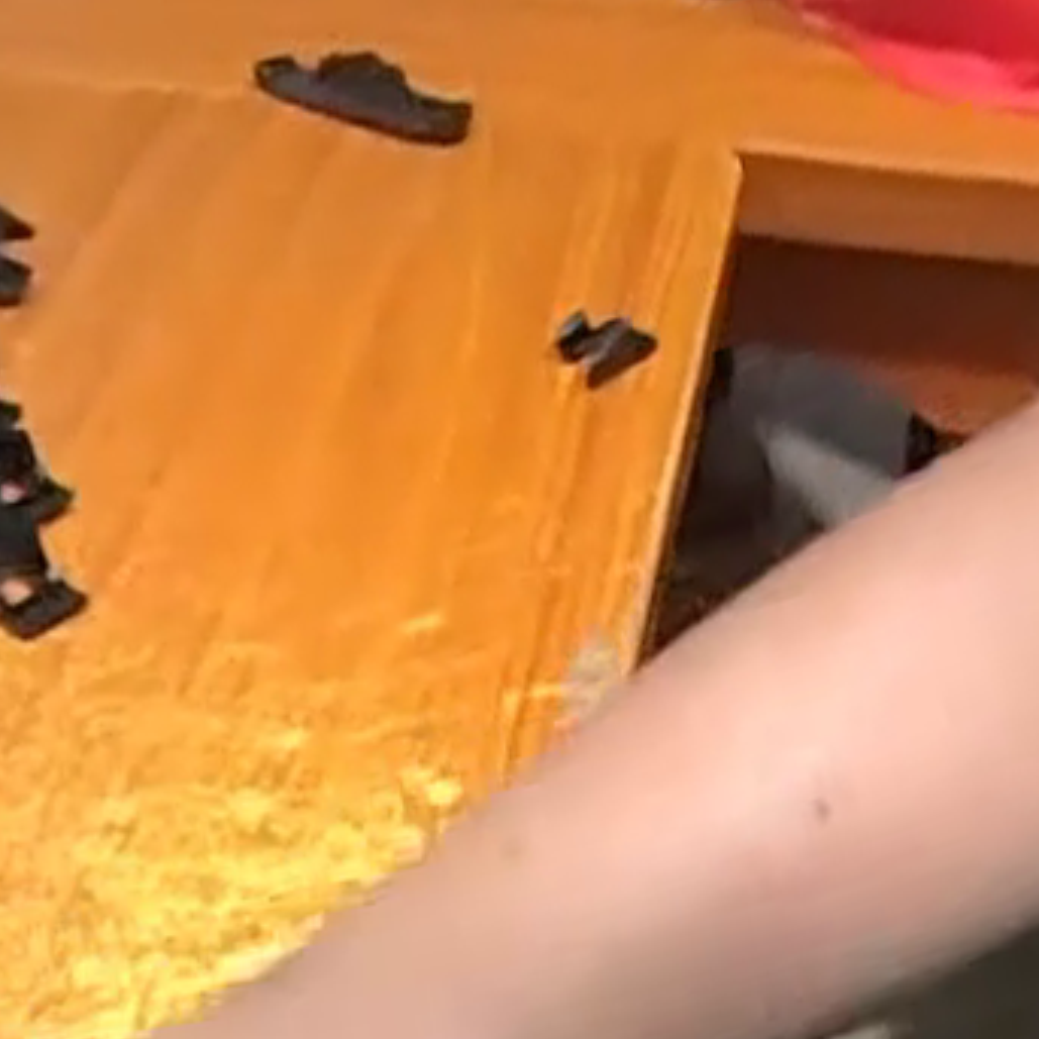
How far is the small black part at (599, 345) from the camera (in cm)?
58.3
